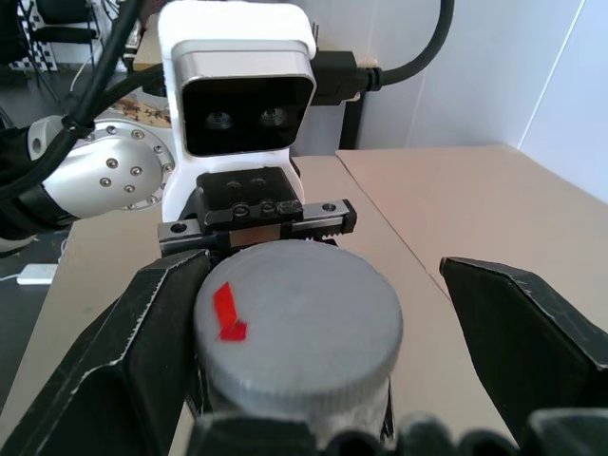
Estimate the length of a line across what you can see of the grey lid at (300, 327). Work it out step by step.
Real size ≈ 4.5 cm
Endpoints: (195, 327), (402, 327)
Size in the image = 402 - 195 = 207 px
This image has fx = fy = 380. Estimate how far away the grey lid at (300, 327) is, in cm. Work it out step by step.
Depth = focal length * real size / size in the image = 380 * 4.5 / 207 = 8.3 cm
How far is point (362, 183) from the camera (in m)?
0.600
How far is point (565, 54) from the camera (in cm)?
70.0
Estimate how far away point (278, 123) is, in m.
0.133
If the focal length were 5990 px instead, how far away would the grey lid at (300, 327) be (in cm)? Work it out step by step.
Depth = focal length * real size / size in the image = 5990 * 4.5 / 207 = 130.2 cm
